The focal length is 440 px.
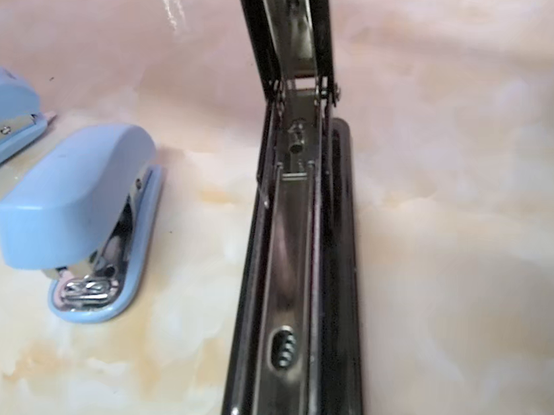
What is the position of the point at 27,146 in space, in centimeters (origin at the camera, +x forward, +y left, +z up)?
(20.1, 10.8, 2.5)

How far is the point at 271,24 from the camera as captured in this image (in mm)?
121

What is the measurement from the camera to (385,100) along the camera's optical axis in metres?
0.177

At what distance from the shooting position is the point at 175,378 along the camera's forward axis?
0.125m

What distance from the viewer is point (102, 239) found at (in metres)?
0.127

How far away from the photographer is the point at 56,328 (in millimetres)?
142

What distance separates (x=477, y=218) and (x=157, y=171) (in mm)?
113

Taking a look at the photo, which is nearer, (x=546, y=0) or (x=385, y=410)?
(x=385, y=410)

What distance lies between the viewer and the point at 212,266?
0.145 m

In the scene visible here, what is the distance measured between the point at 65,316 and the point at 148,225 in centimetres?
3.6

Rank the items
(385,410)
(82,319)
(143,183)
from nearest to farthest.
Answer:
(385,410)
(82,319)
(143,183)

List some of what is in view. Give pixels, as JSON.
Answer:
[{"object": "black stapler", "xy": [293, 289]}]

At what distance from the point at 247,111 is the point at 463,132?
0.087 metres

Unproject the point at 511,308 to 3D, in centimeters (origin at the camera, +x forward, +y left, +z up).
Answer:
(11.8, -6.5, -2.6)

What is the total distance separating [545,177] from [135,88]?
0.175 metres

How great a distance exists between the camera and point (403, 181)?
15.1 centimetres

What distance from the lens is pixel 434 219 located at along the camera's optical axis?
0.140 meters

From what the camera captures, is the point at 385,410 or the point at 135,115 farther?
the point at 135,115
